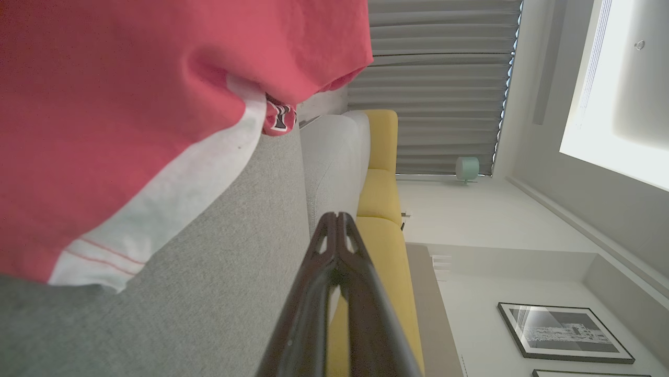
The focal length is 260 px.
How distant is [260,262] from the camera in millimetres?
239

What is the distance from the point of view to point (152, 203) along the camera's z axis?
93mm

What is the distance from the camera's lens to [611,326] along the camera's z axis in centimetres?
152.2

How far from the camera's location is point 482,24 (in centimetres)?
294.9

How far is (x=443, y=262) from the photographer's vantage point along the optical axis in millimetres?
1997

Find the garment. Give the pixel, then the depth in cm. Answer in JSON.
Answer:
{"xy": [130, 104], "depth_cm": 8.0}

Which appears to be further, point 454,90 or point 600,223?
point 454,90

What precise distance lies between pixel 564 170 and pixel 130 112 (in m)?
3.44

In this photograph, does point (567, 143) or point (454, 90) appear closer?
point (567, 143)

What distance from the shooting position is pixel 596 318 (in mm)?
1575

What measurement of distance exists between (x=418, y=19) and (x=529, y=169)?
2.29 m

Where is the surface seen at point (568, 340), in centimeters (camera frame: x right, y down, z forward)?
(140.1, 83.4, 144.7)

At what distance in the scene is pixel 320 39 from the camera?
0.459ft

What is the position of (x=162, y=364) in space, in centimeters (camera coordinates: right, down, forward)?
(-9.3, 8.8, 13.3)

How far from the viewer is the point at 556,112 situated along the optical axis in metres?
2.66

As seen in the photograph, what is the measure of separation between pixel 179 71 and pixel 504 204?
10.521ft

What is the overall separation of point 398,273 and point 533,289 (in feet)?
4.63

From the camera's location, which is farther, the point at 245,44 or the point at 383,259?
the point at 383,259
